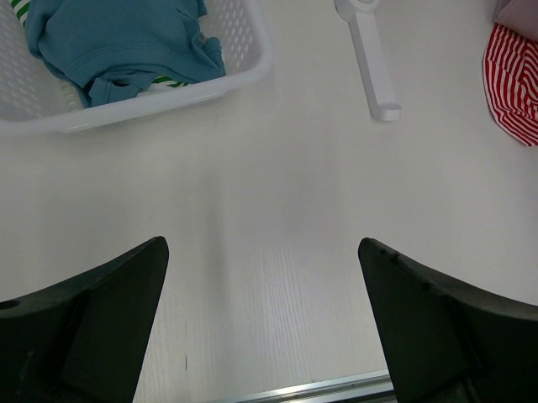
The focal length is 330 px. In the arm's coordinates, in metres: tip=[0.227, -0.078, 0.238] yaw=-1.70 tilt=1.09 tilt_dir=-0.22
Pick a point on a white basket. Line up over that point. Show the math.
White basket: at (38, 102)
Spot straight below the gripper: (230, 263)
Gap right in the image ≈ -0.204 m
Gap up in the image ≈ 0.156 m
Image right, in the arm's axes = (cos(yaw), sin(yaw)) = (cos(-1.70), sin(-1.70)) = (-0.129, -0.992)
Image up, in the arm's axes = (-sin(yaw), cos(yaw)) = (0.992, -0.129)
Move = gap right × image right + gap up × image up = -0.204 × (-0.129, -0.992) + 0.156 × (0.992, -0.129) = (0.181, 0.182) m
Goal = tip + move = (0.227, -0.078) + (0.181, 0.182) = (0.408, 0.104) m
Length of the move = √(0.181² + 0.182²) = 0.257 m
Lined up before the move (within 0.02 m)? 0.257 ≥ 0.02, so no
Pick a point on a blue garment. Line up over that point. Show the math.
Blue garment: at (109, 46)
Spot straight below the gripper: (230, 263)
Gap right in the image ≈ -0.127 m
Gap up in the image ≈ 0.196 m
Image right, in the arm's axes = (cos(yaw), sin(yaw)) = (cos(-1.70), sin(-1.70)) = (-0.129, -0.992)
Image up, in the arm's axes = (-sin(yaw), cos(yaw)) = (0.992, -0.129)
Move = gap right × image right + gap up × image up = -0.127 × (-0.129, -0.992) + 0.196 × (0.992, -0.129) = (0.211, 0.101) m
Goal = tip + move = (0.227, -0.078) + (0.211, 0.101) = (0.438, 0.023) m
Length of the move = √(0.211² + 0.101²) = 0.234 m
Lined up before the move (within 0.02 m)? 0.234 ≥ 0.02, so no
